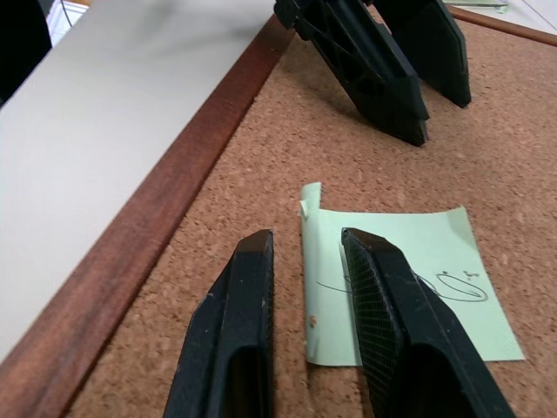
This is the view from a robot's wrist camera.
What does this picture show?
It shows black gripper fingers over a wood-edged cork surface with a pale green note on it, and more black jaw-like parts at the top.

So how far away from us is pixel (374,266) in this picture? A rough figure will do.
About 78 mm from the camera.

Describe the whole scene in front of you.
A pale green paper note with a dark line drawing on it lies on a brown cork surface, partly behind one of my black gripper fingers. A reddish-brown wooden edge runs along the left side of the cork, with a plain light surface beyond it. Another set of black jaws, or something that looks like them, reaches in from the top.

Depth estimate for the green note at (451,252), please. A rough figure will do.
It's about 113 mm away.

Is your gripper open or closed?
My gripper is open.

